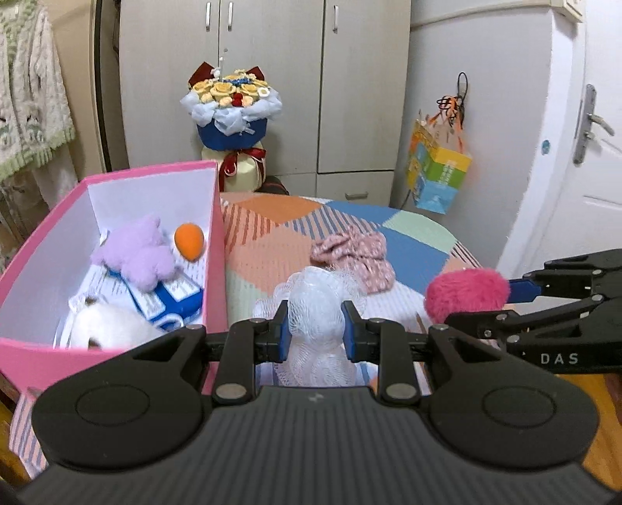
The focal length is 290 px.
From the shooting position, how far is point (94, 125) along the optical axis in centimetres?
82.4

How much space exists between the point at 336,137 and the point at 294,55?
0.35 m

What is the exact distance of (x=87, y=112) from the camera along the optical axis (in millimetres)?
783

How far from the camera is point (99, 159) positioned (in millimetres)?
903

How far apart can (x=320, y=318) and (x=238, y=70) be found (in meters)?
0.78

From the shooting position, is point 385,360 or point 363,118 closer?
point 385,360

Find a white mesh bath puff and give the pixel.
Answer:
[317,310]

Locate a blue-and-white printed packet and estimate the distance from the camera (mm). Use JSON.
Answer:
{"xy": [171, 297], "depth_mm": 266}

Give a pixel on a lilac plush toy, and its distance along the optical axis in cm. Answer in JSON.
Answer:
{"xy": [136, 256], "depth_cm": 26.1}

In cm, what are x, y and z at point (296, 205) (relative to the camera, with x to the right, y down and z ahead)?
(-3.2, -6.3, 53.0)

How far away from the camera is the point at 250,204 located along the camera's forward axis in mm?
508

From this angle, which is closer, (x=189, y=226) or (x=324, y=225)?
(x=189, y=226)

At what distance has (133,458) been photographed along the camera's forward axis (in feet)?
0.11

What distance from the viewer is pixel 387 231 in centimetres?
45.7

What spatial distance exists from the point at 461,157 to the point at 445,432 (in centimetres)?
77.3

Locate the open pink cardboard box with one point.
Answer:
(218,217)

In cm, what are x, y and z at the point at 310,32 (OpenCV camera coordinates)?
(-1.2, -70.0, 79.8)

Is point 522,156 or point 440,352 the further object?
point 522,156

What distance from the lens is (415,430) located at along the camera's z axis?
4.7cm

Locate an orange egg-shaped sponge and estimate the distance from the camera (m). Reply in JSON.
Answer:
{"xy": [189, 242], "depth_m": 0.339}

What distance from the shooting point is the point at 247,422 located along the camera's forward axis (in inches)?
1.96

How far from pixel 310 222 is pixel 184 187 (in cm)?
20.6
